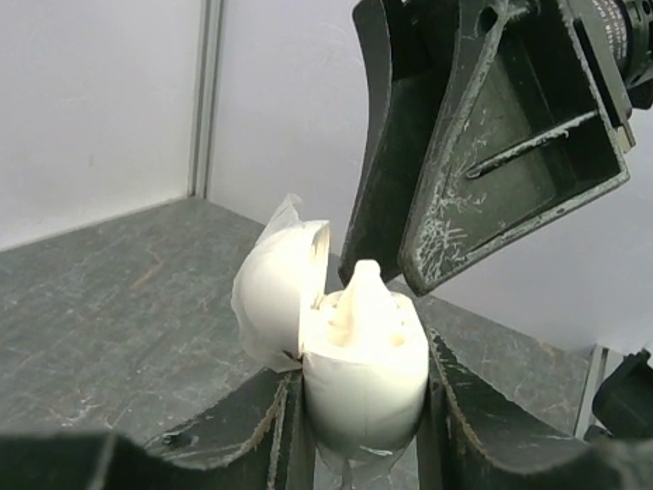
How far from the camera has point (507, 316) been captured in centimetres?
81.8

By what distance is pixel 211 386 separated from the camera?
559 mm

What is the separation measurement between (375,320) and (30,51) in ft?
2.465

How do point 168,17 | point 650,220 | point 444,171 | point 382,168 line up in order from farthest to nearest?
point 168,17 > point 650,220 > point 382,168 > point 444,171

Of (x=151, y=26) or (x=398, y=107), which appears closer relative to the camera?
(x=398, y=107)

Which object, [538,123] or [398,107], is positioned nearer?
[538,123]

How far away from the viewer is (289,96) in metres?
0.899

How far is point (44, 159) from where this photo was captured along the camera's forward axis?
77.3cm

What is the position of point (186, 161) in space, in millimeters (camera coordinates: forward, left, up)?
(1004, 244, 147)

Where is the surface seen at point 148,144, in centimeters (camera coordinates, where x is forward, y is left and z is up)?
(91.8, 28.3, 16.1)

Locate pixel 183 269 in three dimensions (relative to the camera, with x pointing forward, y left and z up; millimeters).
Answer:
(762, 191, -34)

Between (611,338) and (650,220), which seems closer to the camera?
(650,220)

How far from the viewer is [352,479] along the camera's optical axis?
109 millimetres

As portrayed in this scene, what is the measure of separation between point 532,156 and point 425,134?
0.044 meters

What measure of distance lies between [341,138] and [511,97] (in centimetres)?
71.0

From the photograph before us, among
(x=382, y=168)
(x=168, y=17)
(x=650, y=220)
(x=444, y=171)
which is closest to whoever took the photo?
(x=444, y=171)

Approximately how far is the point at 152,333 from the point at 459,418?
58.3 centimetres

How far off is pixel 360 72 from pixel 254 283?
77.0 cm

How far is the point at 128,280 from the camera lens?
0.712m

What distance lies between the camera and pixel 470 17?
0.544ft

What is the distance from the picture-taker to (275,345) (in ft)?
0.342

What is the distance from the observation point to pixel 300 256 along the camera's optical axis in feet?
0.346

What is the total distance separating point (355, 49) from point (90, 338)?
1.743 ft
